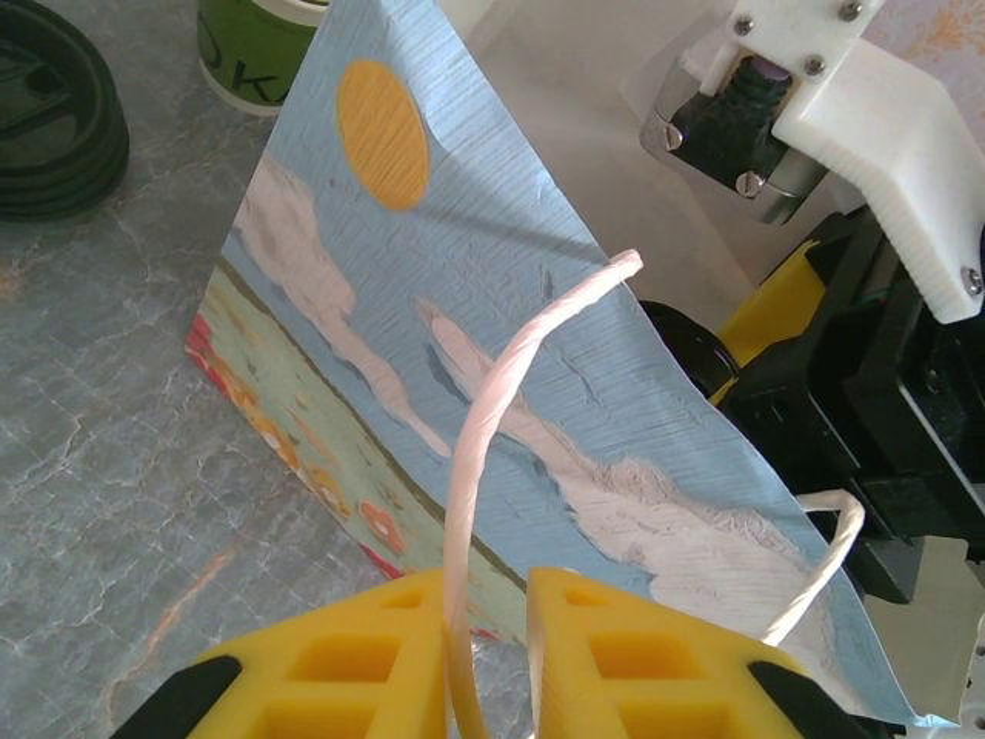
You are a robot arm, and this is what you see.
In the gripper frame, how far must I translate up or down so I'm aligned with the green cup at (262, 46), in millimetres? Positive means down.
-88
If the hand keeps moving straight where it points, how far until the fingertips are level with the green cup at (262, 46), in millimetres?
284
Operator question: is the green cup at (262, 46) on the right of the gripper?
Nope.
